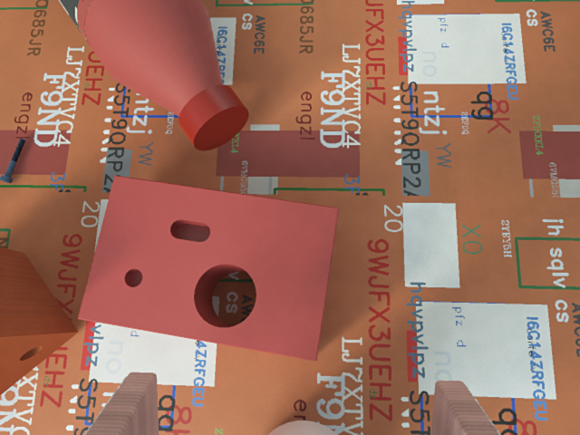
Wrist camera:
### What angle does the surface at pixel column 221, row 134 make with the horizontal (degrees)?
90

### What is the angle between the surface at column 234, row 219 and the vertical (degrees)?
90

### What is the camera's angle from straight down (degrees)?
13

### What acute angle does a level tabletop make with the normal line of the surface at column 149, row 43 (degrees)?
63

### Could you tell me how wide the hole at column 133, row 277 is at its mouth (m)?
0.008

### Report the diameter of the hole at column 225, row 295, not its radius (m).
0.026

